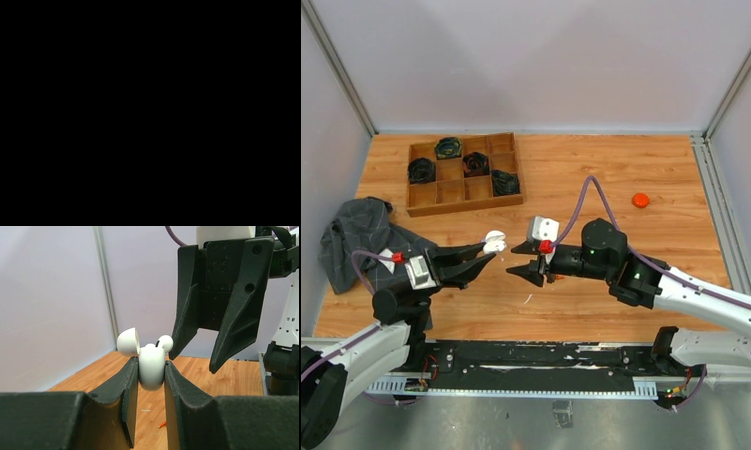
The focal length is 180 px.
1. How much distance separates the camera from the tiny orange-red earbud at column 162, row 424? Give it in cm.
44.8 cm
2. How much distance separates the camera from the white charging case at column 151, row 366? Give it in cm.
12.8 cm
3. How much distance separates the camera from the point at column 291, row 420? Give it in cm.
3.1 cm
4. How much distance separates the camera from the point at column 164, row 420? Give it in cm.
46.1 cm
5. How much distance separates the camera from the point at column 291, row 327? Give it in cm.
42.5 cm
